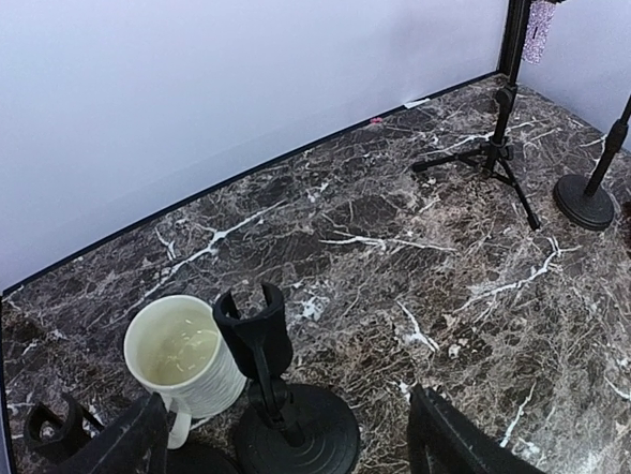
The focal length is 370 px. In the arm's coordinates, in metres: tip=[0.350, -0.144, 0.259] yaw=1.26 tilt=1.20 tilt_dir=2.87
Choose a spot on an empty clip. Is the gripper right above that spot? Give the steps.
Empty clip: at (256, 329)
Going straight down, the gripper lands: below the image
Gap right in the image ≈ -0.022 m
Gap up in the image ≈ 0.061 m
Image right, in the arm's axes = (cos(yaw), sin(yaw)) = (cos(1.26), sin(1.26)) = (0.306, 0.952)
Image up, in the arm's axes = (-sin(yaw), cos(yaw)) = (-0.952, 0.306)
Move = gap right × image right + gap up × image up = -0.022 × (0.306, 0.952) + 0.061 × (-0.952, 0.306) = (-0.065, -0.002) m
New position = tip + move = (0.350, -0.144) + (-0.065, -0.002) = (0.285, -0.146) m
Length of the move = √((-0.065)² + (-0.002)²) = 0.065 m
Lined up (within 0.02 m)? 0.065 ≥ 0.02, so no
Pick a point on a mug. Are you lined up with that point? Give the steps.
Mug: at (181, 356)
Going straight down, the gripper lands: below the image
Gap right in the image ≈ -0.134 m
Gap up in the image ≈ 0.122 m
Image right, in the arm's axes = (cos(yaw), sin(yaw)) = (cos(1.26), sin(1.26)) = (0.306, 0.952)
Image up, in the arm's axes = (-sin(yaw), cos(yaw)) = (-0.952, 0.306)
Move = gap right × image right + gap up × image up = -0.134 × (0.306, 0.952) + 0.122 × (-0.952, 0.306) = (-0.157, -0.090) m
New position = tip + move = (0.350, -0.144) + (-0.157, -0.090) = (0.193, -0.234) m
Length of the move = √((-0.157)² + (-0.090)²) = 0.181 m
Lined up (within 0.02 m)? 0.181 ≥ 0.02, so no
